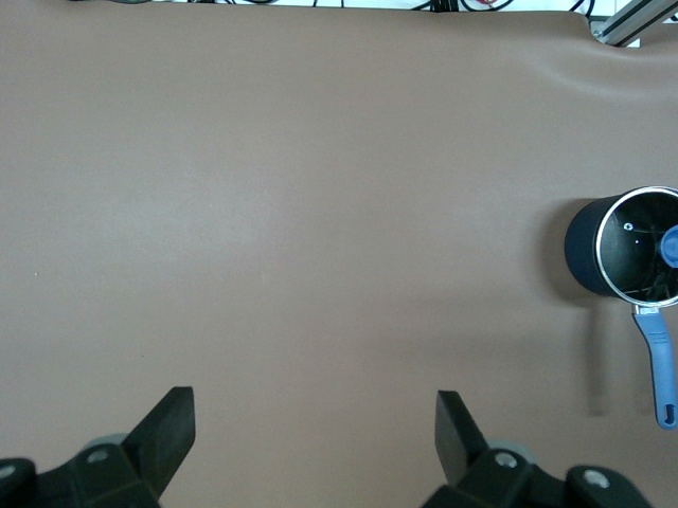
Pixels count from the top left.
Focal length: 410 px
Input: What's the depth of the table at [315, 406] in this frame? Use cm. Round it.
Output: Looks like 65 centimetres.
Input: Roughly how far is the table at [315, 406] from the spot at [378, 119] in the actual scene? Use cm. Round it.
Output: Just about 46 centimetres.
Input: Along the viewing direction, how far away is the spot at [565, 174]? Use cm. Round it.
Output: Roughly 66 centimetres.
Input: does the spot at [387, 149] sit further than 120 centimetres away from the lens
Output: Nope.
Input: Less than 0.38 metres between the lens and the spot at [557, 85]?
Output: Nope.
